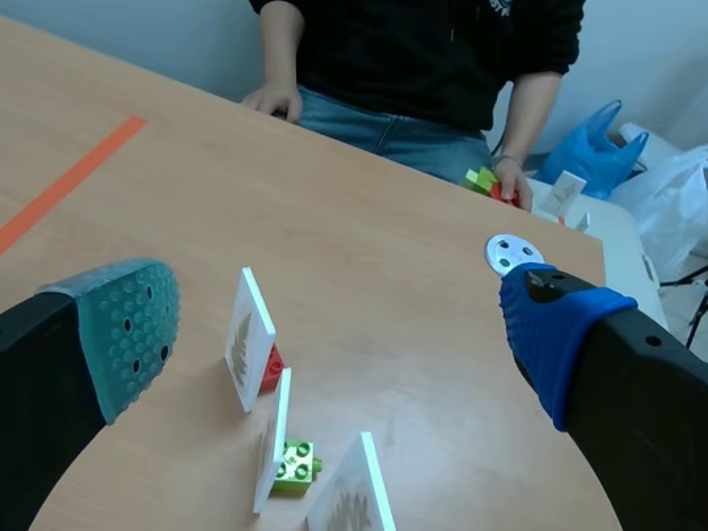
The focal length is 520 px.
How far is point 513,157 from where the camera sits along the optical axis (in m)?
1.015

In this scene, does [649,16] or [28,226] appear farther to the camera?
[649,16]

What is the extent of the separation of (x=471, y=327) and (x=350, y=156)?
0.928ft

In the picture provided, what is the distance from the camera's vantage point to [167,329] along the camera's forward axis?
0.128 m

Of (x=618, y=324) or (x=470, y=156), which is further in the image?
(x=470, y=156)

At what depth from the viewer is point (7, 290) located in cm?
44.2

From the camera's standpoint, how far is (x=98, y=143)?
22.93 inches

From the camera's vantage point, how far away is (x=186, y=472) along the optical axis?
380mm

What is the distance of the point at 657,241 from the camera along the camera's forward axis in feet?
6.075

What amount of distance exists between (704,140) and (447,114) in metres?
2.068

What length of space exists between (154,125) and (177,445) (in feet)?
1.299

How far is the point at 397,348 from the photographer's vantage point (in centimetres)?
49.4

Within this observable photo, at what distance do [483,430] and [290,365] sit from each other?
0.600 feet

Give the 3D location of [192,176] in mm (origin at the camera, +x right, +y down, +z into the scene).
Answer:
(-179, -99, 582)

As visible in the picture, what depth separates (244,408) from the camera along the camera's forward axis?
0.420m

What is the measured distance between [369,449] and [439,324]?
27.7cm

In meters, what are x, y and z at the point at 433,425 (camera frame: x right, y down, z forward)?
(0.070, 0.141, 0.447)

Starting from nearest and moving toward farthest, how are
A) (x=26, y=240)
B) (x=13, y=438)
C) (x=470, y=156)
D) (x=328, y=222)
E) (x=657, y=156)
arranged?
1. (x=13, y=438)
2. (x=26, y=240)
3. (x=328, y=222)
4. (x=470, y=156)
5. (x=657, y=156)

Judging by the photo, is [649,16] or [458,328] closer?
[458,328]

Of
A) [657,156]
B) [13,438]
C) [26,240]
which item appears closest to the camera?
[13,438]

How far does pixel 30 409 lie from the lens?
0.088 meters

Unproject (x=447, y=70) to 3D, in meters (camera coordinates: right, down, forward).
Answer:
(0.171, -0.355, 0.922)

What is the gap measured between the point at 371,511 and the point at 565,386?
18.0 cm
